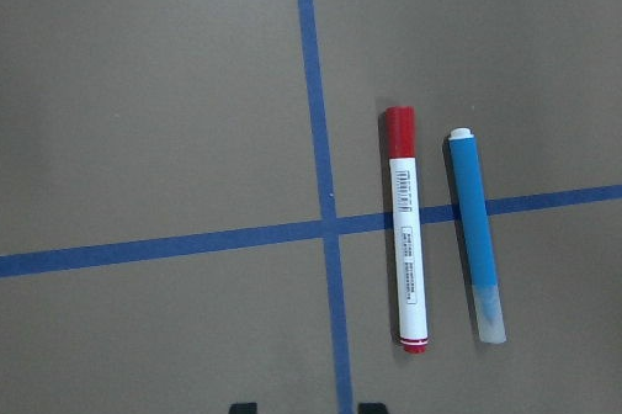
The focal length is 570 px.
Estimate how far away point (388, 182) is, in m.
0.341
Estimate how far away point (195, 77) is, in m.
0.304
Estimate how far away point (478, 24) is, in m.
0.377
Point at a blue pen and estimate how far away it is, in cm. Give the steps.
Pixel: (462, 141)
Edges: (460, 129), (494, 343)
Span in the image = √((494 − 460)² + (343 − 129)²) = 217 px
Real span ≈ 13.2 cm
Depth = focal length × real span ÷ span in the image = 570 × 13.2 ÷ 217 = 34.7 cm
